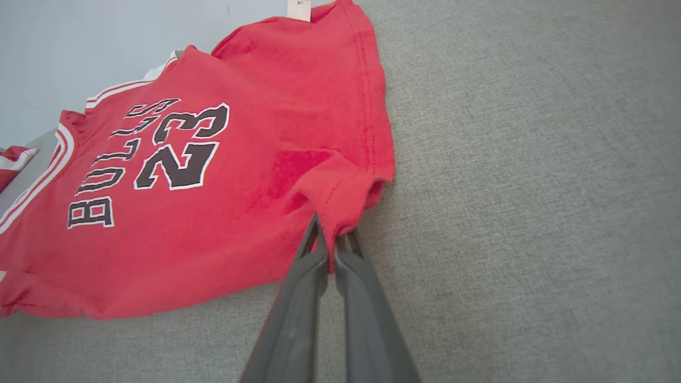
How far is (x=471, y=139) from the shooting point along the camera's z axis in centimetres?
15.4

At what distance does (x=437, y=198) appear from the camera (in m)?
0.144

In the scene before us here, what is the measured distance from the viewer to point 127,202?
206 millimetres

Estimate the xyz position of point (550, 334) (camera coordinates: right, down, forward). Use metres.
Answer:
(0.088, 0.053, 0.107)

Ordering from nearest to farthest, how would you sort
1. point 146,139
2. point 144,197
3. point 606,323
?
point 606,323, point 144,197, point 146,139

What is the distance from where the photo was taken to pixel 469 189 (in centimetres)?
14.2

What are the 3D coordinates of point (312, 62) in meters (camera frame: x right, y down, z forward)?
(-0.027, -0.131, 0.228)

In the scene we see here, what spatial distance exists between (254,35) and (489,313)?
32.0cm

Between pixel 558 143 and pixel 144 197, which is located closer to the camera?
pixel 558 143

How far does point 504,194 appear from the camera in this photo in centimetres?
13.5

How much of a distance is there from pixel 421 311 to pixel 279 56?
0.832ft

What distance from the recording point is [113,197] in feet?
0.706

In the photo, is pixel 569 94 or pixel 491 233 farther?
pixel 569 94

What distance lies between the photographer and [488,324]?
0.379 ft

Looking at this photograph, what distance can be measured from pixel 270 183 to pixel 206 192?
0.050m

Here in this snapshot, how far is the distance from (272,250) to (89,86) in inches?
30.34

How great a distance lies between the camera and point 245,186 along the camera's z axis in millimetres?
179

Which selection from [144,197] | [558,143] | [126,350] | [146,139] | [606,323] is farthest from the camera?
[146,139]

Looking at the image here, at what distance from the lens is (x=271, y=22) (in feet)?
0.920

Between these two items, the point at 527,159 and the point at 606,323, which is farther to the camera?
the point at 527,159

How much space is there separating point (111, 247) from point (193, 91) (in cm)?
17.0

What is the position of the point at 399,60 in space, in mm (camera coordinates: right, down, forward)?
(45, -120, 207)

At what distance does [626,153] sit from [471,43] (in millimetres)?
130
